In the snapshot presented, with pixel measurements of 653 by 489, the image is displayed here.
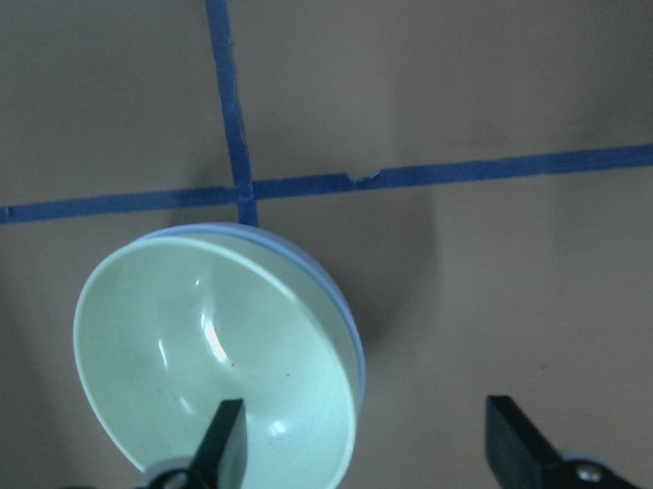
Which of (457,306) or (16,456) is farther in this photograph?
(16,456)

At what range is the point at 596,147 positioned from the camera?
0.716ft

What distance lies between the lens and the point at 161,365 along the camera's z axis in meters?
0.252

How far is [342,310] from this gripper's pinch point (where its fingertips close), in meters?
0.073

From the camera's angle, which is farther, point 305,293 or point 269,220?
point 269,220

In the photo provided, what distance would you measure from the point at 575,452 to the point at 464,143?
187mm

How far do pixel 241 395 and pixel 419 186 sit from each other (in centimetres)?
14.7

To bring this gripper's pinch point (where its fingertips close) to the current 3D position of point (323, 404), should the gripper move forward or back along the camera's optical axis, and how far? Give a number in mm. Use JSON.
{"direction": "forward", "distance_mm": 77}

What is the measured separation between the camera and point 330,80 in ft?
0.735

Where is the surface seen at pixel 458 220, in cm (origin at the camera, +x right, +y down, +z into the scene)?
(6.5, -1.2, 23.6)

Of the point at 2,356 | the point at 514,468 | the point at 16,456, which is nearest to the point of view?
the point at 514,468

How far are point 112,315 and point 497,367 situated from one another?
19.9 cm

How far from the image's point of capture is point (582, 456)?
0.875 feet

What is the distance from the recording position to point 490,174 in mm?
227

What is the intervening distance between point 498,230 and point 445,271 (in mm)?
33

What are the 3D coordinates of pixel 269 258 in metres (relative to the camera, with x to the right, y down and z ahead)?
(-0.024, 0.006, 0.195)

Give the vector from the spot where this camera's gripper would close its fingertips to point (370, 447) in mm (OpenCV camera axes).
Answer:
(13, 64, 123)

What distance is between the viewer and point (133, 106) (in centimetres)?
23.9

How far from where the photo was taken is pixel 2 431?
316 millimetres

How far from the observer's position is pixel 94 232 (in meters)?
0.264

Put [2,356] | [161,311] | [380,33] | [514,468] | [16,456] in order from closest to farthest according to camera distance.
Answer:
[514,468], [380,33], [161,311], [2,356], [16,456]

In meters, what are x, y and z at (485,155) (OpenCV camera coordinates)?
(0.074, -0.042, 0.225)

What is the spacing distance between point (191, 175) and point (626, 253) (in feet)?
0.725

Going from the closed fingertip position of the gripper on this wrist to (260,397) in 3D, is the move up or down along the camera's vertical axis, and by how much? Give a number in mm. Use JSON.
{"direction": "down", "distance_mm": 25}

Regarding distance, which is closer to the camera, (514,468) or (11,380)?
(514,468)

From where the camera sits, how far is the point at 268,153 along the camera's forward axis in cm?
23.8

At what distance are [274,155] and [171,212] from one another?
6.5 cm
